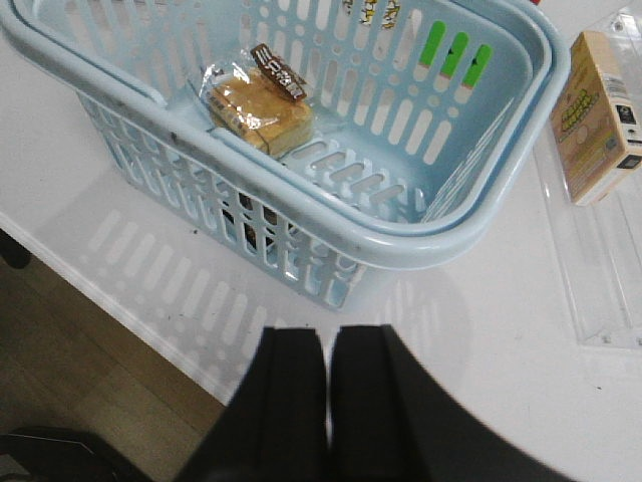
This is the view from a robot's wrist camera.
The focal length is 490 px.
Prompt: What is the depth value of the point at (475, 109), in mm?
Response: Approx. 387 mm.

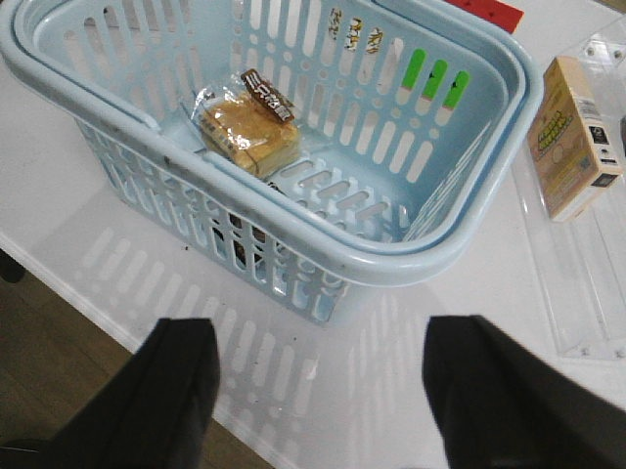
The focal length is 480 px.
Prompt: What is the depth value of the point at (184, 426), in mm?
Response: Approx. 82 mm.

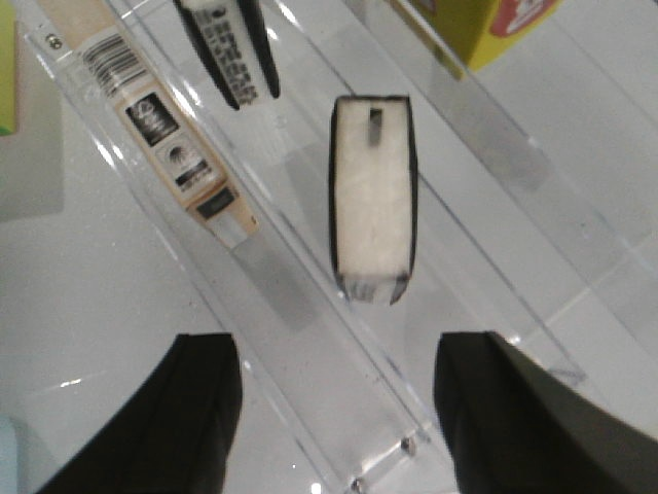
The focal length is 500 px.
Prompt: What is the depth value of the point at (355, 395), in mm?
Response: Approx. 277 mm.

